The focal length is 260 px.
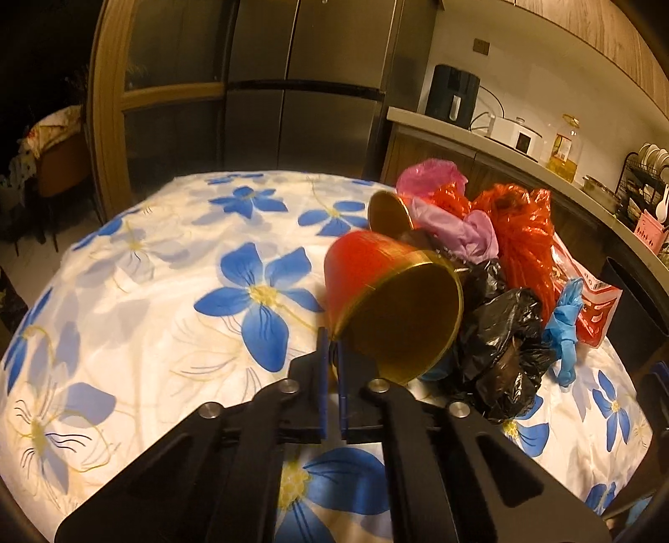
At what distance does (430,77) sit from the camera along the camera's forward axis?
101.8cm

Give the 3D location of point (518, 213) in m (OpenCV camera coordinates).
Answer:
(0.139, -0.045, 0.153)

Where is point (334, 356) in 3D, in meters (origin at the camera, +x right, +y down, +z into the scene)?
(0.001, 0.033, 0.100)

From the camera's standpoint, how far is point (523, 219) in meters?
0.150

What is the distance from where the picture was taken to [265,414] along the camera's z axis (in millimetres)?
62

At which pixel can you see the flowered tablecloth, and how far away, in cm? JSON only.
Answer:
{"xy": [167, 293], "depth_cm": 15.3}

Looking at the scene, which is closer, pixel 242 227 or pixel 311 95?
pixel 242 227

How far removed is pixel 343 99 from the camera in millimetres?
712

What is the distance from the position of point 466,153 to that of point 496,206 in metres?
0.761

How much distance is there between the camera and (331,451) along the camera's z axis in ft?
0.325

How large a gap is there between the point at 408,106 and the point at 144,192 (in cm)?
124.4

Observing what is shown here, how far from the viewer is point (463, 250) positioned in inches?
6.59

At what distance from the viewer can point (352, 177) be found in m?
0.856

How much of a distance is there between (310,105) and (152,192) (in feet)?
2.511

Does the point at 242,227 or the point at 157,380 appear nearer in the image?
the point at 157,380

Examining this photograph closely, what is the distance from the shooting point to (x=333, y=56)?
24.88 inches

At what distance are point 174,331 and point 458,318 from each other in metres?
0.160

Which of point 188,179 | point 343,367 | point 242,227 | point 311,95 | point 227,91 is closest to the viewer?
point 343,367
